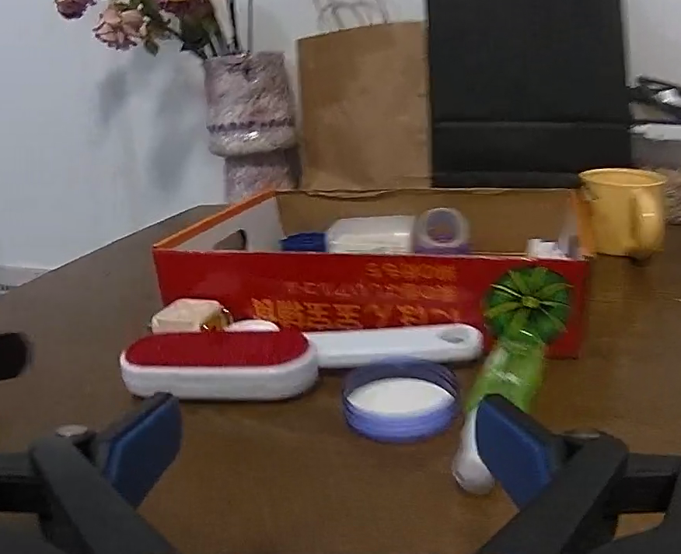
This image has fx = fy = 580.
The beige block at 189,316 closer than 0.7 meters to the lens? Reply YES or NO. YES
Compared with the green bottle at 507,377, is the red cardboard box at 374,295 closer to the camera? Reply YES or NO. NO
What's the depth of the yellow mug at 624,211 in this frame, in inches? around 20.8 inches
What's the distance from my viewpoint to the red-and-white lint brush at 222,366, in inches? around 13.6 inches
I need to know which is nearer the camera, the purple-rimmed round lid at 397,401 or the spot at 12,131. the purple-rimmed round lid at 397,401
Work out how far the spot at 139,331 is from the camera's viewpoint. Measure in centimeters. around 47.2 centimeters
